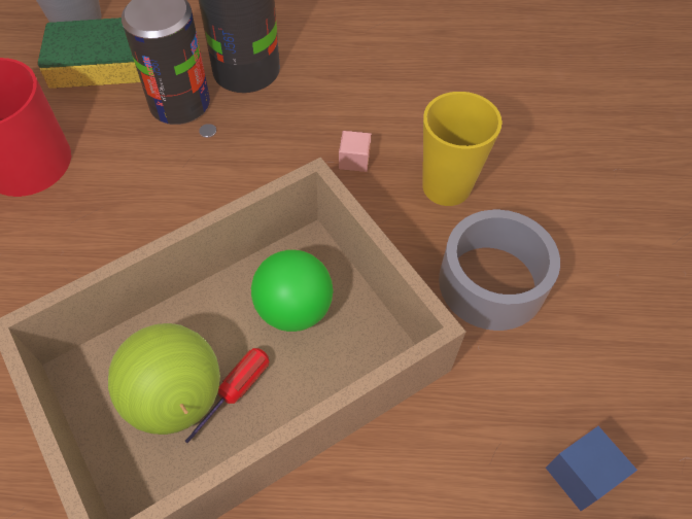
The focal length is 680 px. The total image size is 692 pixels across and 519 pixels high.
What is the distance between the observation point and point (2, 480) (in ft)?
1.683

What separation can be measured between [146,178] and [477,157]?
0.324m

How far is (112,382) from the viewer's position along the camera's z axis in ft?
1.589

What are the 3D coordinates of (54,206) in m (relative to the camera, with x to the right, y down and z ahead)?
(-0.288, -0.052, 0.652)

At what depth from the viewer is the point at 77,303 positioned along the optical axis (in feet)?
1.729

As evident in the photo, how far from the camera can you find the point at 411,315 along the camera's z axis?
1.819ft

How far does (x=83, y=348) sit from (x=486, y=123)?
0.405m

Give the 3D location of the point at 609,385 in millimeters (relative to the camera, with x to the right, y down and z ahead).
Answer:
(214, 103, 567)

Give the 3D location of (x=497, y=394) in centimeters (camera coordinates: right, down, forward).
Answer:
(12.3, 11.0, 56.1)

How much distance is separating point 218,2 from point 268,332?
0.317 metres

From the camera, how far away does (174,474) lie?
1.695 feet

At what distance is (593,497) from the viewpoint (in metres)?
0.486

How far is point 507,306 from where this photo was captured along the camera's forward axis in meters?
0.554

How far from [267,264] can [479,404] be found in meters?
0.206

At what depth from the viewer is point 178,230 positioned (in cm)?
55.0

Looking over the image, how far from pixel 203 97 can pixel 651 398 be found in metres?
0.503

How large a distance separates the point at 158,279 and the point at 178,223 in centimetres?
9.2

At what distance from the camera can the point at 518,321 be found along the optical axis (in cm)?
58.3

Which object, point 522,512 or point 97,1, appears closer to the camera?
point 522,512
